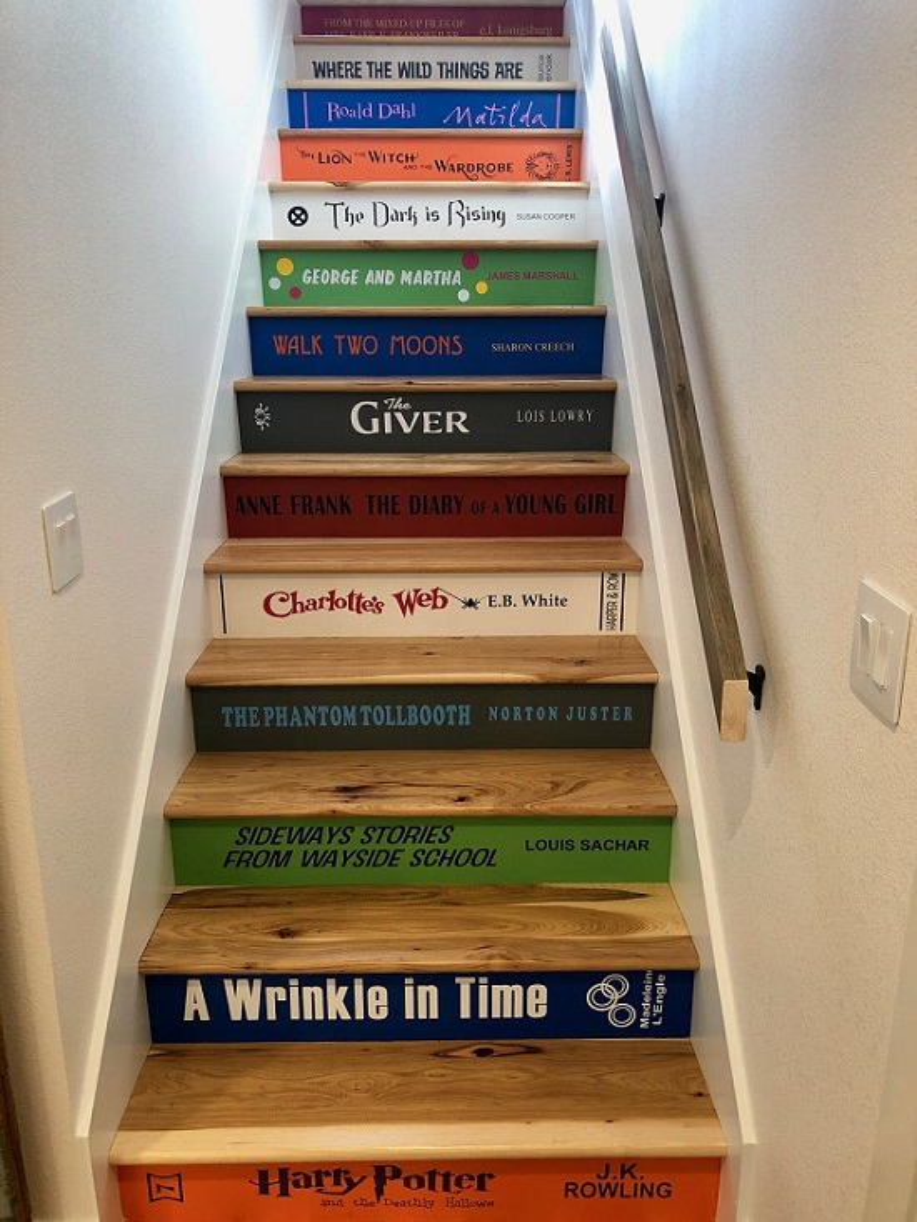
Judging true size rather than image size, which is larger, the painted stair riser at 420,1006 or the white light switch plate at 62,540? Use a full sentence. Between the white light switch plate at 62,540 and the painted stair riser at 420,1006, the bigger item is the painted stair riser.
Between the white light switch plate at 62,540 and the painted stair riser at 420,1006, what's the distance? Round it. Use a full sentence. Measured in 3D, the distance from the white light switch plate at 62,540 to the painted stair riser at 420,1006 is 0.9 metres.
Guess the length of the wooden stair tread at 420,1101. Round it. Use a full sentence. At its longest, the wooden stair tread at 420,1101 measures roughly 0.9 metres.
Camera distance of the white light switch plate at 62,540? Round it. Use a full sentence. The distance between the camera and the white light switch plate at 62,540 comes out to 1.9 metres.
From the camera, how far is the wooden stair tread at 420,1101? Round it. Use a full sentence. The camera sees the wooden stair tread at 420,1101 at a depth of 2.2 metres.
